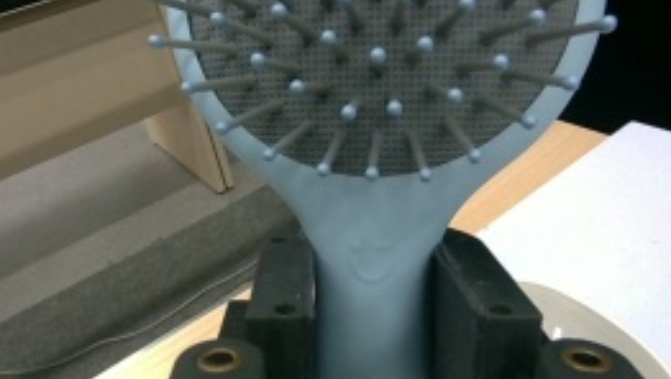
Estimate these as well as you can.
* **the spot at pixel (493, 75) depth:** 8.6 centimeters
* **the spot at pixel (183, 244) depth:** 163.6 centimeters
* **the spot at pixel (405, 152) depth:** 8.8 centimeters
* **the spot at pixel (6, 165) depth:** 141.6 centimeters
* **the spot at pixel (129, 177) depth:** 201.5 centimeters
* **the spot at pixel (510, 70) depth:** 8.3 centimeters
